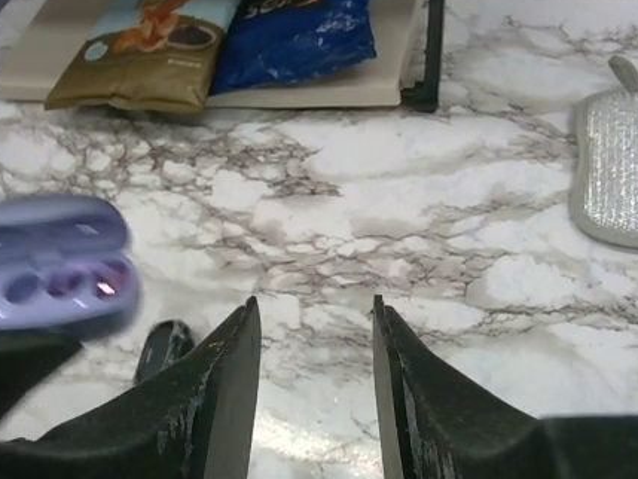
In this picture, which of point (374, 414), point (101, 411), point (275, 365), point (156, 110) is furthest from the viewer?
point (156, 110)

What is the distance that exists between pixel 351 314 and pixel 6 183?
0.40m

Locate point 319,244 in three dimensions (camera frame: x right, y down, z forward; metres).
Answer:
(0.000, 0.004, 0.491)

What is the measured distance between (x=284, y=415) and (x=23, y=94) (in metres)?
0.48

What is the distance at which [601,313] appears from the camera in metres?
0.41

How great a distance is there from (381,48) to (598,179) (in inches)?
8.98

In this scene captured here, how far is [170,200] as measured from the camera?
1.808ft

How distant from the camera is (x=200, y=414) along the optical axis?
8.6 centimetres

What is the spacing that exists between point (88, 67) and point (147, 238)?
210 millimetres

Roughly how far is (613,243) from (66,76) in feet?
1.80

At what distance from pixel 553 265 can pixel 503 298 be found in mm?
48

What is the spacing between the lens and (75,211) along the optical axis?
205mm

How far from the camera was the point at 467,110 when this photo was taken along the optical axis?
53.2 centimetres

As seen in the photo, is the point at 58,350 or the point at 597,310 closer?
the point at 58,350

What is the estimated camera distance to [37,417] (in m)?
0.46

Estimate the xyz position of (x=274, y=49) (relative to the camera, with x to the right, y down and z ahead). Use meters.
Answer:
(-0.039, -0.169, 0.524)

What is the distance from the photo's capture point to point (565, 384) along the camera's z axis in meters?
0.39

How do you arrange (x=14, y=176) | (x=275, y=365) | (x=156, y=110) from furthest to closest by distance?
1. (x=14, y=176)
2. (x=156, y=110)
3. (x=275, y=365)

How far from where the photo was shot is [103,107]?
637 mm

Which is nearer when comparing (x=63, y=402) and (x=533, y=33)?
(x=63, y=402)

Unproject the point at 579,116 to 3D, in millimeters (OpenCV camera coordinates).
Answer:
(221, -104, 487)

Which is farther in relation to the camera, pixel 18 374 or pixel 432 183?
pixel 432 183

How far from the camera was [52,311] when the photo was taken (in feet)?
0.67
